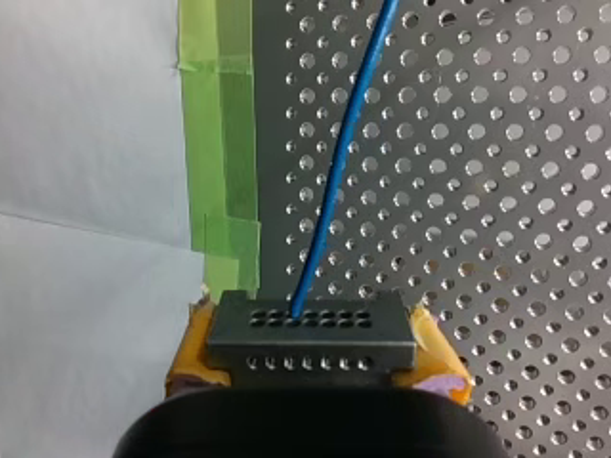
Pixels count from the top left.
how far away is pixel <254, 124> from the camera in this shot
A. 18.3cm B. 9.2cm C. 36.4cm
C
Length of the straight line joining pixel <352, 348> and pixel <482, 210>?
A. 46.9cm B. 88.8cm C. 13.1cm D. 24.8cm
D
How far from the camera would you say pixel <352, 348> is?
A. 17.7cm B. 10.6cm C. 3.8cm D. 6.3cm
B
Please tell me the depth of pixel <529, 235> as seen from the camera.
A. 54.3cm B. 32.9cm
B
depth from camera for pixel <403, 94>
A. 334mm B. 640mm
A
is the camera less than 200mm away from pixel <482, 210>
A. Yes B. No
B
